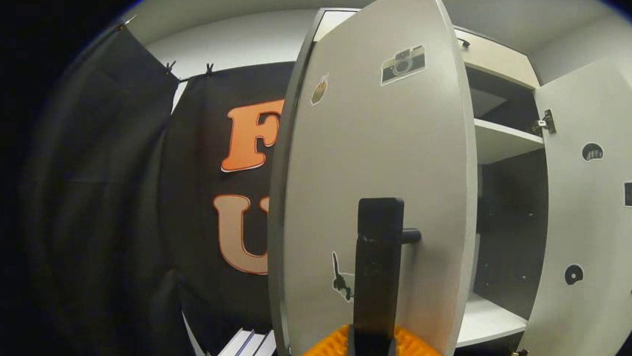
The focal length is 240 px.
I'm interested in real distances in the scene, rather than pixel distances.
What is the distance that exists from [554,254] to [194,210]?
0.474 m

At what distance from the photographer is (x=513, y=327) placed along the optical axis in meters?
0.109

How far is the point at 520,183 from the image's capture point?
0.583ft

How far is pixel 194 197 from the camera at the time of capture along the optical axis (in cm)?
36.5

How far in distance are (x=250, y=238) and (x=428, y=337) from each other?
31.5 centimetres

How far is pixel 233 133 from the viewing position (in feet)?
1.271

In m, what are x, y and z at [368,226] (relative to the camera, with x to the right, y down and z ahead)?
(0.024, 0.026, 0.105)

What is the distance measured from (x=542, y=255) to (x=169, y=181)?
50.9cm

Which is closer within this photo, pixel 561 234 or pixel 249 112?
pixel 561 234

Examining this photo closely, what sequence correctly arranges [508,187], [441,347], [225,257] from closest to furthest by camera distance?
[441,347]
[508,187]
[225,257]

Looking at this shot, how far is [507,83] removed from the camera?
16.4 centimetres

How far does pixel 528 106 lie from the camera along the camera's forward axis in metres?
0.161

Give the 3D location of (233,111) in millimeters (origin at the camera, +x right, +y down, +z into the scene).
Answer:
(-154, -138, 397)

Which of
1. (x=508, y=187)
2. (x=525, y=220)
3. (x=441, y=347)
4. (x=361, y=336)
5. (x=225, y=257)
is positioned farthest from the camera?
(x=225, y=257)

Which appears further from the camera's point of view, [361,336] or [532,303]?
[532,303]

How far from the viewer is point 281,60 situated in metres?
0.435

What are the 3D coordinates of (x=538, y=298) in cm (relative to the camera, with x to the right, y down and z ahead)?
(18.8, 11.3, 10.8)

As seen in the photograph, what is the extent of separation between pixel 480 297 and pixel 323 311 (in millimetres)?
223

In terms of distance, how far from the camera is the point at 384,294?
0.301ft

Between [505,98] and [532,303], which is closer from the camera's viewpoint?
[532,303]

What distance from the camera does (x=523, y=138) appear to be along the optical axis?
0.142m

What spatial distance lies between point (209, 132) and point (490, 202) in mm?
454

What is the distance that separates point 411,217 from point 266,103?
0.364 m
